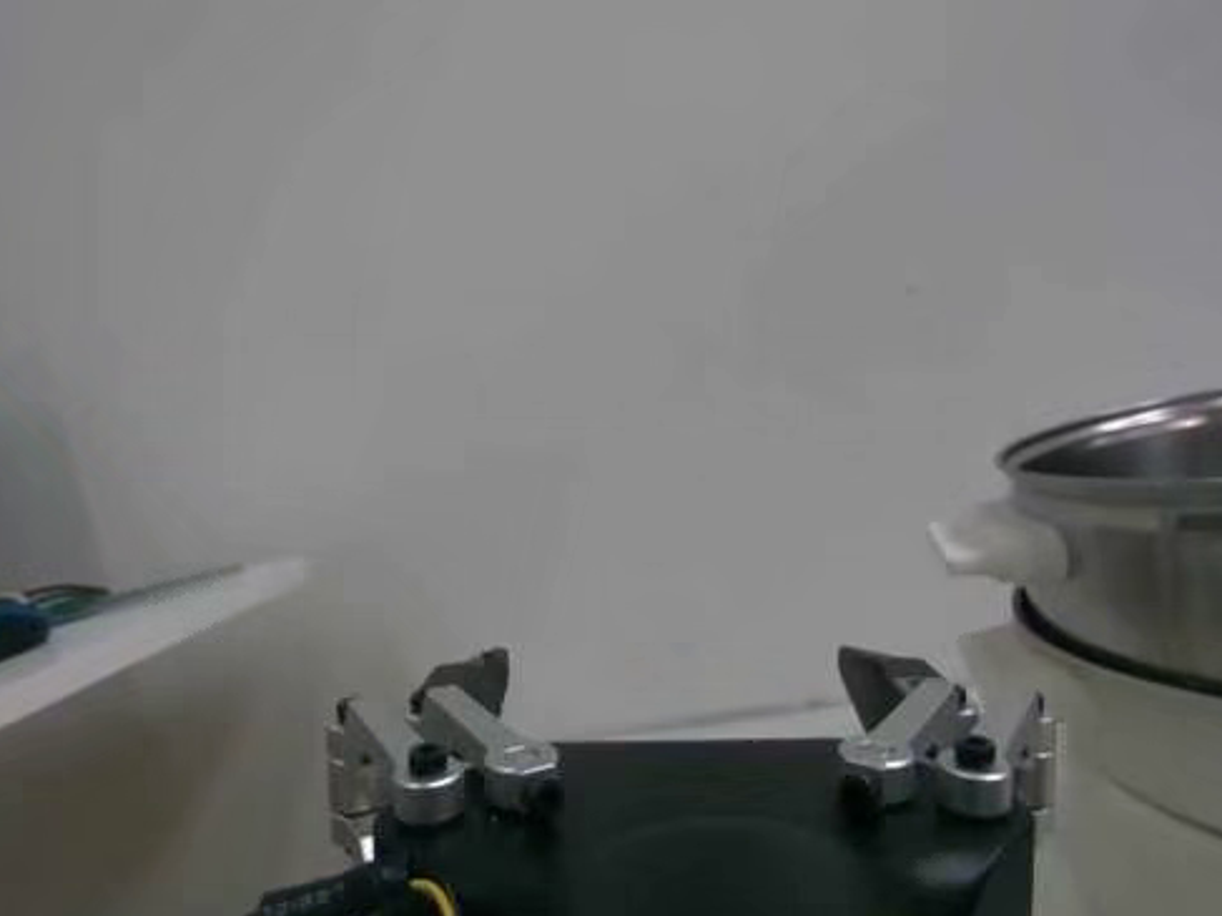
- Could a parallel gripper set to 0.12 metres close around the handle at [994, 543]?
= yes
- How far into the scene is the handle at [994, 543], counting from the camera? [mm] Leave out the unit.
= 344
